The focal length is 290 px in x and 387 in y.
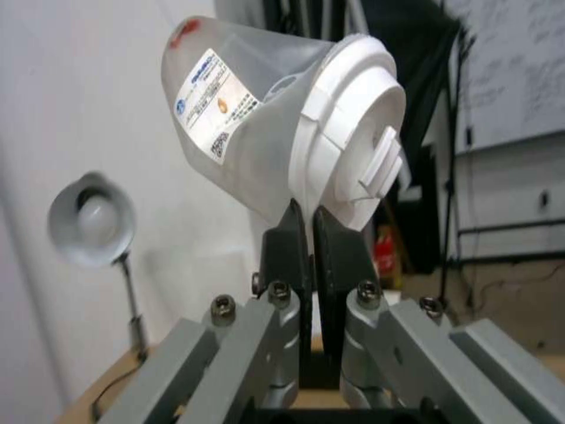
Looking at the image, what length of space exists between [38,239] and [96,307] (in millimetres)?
255

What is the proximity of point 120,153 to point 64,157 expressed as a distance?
0.221 metres

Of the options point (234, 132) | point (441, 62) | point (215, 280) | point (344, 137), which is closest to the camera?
point (344, 137)

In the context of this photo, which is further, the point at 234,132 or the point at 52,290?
the point at 52,290

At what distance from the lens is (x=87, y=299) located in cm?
100.5

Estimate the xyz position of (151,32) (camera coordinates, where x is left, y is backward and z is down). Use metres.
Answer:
(0.352, -0.752, -0.359)

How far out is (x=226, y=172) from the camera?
0.169 m

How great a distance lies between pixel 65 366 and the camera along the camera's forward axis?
1.016 m

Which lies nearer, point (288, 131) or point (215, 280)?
point (288, 131)

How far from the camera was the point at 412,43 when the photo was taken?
0.969 meters

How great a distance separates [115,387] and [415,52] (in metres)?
1.187

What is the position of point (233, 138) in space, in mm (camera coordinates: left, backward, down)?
(28, -160, -31)

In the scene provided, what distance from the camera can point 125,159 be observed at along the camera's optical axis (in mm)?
813

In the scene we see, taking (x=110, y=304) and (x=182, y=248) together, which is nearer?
(x=182, y=248)

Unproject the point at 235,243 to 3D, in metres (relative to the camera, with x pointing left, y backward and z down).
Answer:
(0.122, -0.721, 0.059)

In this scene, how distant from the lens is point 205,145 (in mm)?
168

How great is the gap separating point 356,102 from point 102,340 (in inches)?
47.66

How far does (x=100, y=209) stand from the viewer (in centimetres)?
48.9

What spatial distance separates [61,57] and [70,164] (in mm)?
234

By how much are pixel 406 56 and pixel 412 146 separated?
23.5 cm

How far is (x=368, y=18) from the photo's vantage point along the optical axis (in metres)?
0.949

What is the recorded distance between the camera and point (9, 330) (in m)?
0.896

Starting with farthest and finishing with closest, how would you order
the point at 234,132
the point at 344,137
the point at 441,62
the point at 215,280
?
the point at 441,62 → the point at 215,280 → the point at 234,132 → the point at 344,137
